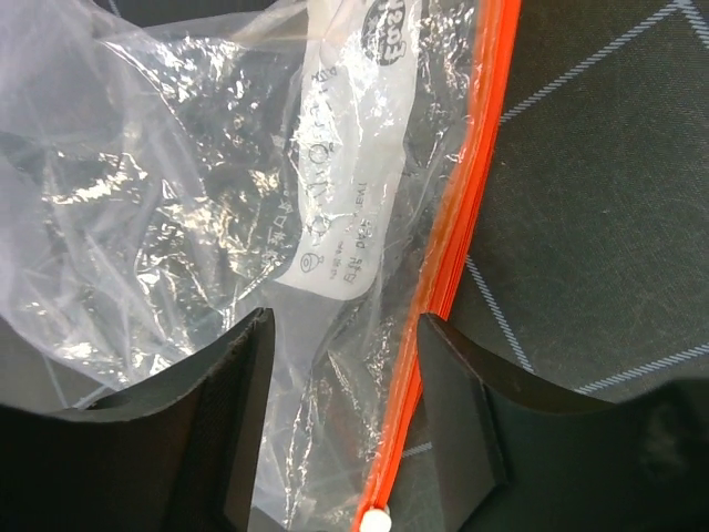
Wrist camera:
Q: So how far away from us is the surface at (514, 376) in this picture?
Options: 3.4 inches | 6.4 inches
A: 3.4 inches
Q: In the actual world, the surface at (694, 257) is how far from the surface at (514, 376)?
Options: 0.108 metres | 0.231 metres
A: 0.108 metres
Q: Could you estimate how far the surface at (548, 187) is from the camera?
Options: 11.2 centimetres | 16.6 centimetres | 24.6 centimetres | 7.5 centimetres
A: 16.6 centimetres
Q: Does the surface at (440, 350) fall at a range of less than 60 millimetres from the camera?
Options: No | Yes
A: No
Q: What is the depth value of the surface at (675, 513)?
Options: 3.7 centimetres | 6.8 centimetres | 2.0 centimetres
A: 3.7 centimetres
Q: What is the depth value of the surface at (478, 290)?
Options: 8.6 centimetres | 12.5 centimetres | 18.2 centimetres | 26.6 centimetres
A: 18.2 centimetres
